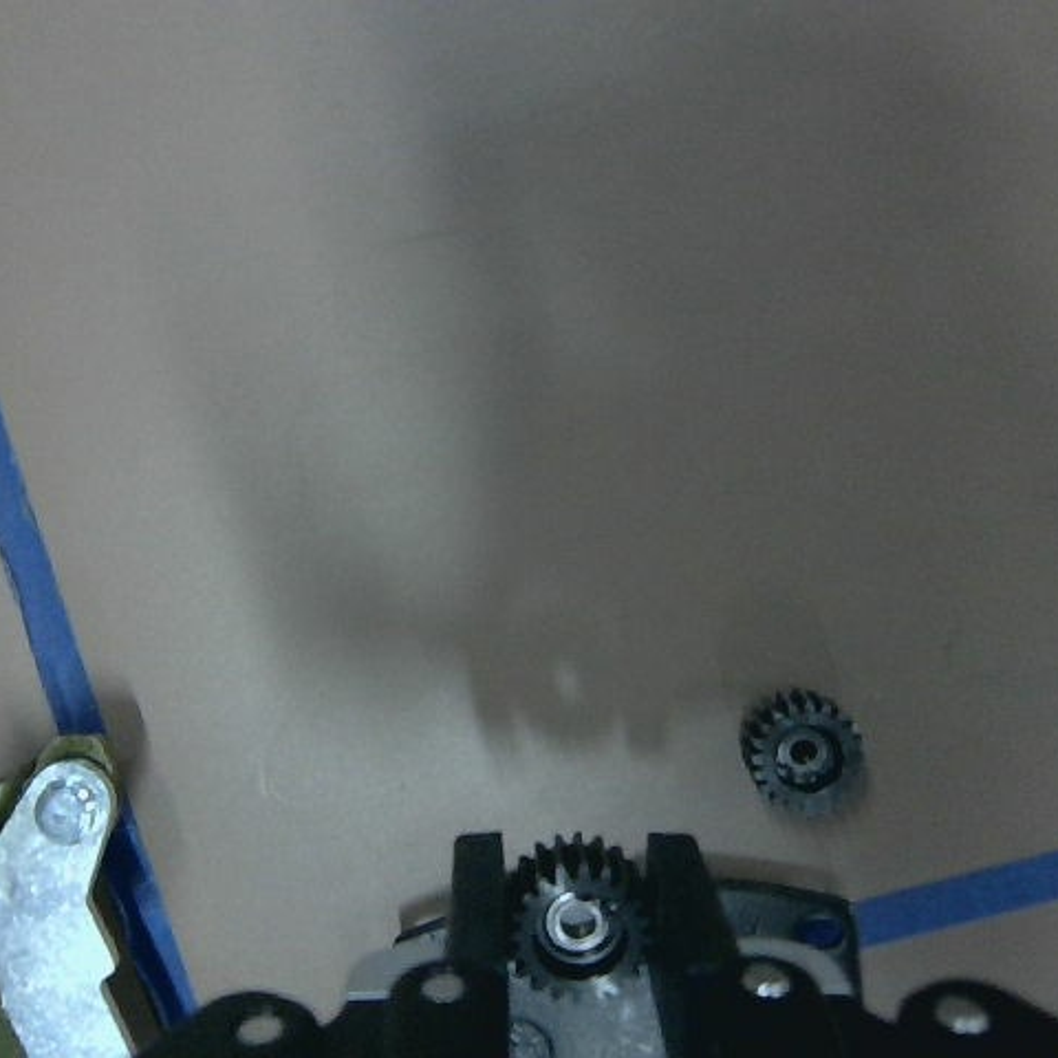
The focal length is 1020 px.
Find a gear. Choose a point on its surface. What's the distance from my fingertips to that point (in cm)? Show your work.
Where the fingertips would meet: pixel (574, 899), depth ~ 16.0 cm
Gear: pixel (801, 743), depth ~ 19.9 cm
Forward = object depth - fingertip depth = 19.9 - 16.0 = 3.9 cm
Right of the fingertips ~ 4.7 cm
Down from the fingertips ~ -1.6 cm
Straight-line distance = sqrt(forward**2 + right**2 + down**2) = sqrt(3.9**2 + 4.7**2 + (-1.6)**2) = 6.3 cm
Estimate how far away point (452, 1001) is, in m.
0.111
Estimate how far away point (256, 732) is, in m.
0.209
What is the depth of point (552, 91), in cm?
19.3
